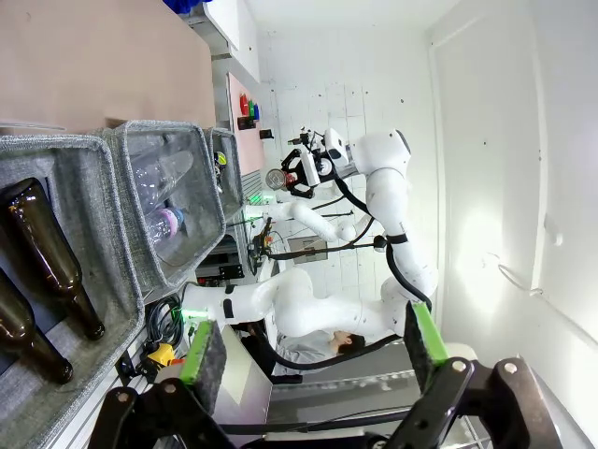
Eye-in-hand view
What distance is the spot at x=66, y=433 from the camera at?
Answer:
Approx. 381 millimetres
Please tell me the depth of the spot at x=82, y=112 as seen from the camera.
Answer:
Approx. 373 millimetres
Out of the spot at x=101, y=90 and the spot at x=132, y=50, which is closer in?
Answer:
The spot at x=101, y=90
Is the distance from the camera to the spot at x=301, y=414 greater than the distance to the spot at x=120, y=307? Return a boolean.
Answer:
True
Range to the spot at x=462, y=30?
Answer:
Approx. 2386 millimetres
